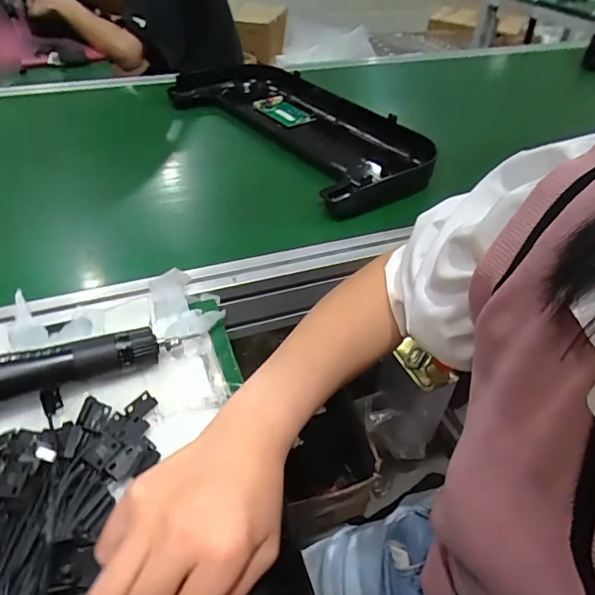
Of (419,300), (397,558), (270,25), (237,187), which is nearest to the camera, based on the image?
(419,300)

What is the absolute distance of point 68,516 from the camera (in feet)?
0.984

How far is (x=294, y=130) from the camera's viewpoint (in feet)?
2.483

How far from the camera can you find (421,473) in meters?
1.166

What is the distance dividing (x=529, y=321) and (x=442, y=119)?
97.1 centimetres

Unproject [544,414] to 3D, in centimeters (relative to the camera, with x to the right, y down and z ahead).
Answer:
(11.8, 5.6, 22.9)

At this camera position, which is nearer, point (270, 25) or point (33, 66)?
point (33, 66)

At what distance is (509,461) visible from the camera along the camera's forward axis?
0.804 ft

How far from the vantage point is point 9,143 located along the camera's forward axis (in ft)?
3.232

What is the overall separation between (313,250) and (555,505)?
0.366 metres

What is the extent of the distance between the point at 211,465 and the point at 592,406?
0.187 meters

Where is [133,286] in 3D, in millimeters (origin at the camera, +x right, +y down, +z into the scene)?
(-166, -11, 484)

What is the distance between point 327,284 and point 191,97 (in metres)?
0.481

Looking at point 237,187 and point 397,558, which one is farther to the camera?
point 237,187

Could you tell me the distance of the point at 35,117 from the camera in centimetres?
92.3

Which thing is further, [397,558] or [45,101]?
[45,101]

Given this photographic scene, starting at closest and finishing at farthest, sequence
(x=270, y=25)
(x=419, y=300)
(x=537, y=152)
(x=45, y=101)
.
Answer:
(x=537, y=152) < (x=419, y=300) < (x=45, y=101) < (x=270, y=25)

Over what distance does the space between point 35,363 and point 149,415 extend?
9.3 cm

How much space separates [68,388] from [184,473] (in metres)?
0.169

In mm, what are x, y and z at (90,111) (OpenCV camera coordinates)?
(-391, -353, 904)

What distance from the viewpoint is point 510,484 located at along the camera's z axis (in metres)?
0.242

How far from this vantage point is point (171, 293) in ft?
1.539

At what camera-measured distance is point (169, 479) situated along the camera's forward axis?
0.254 meters
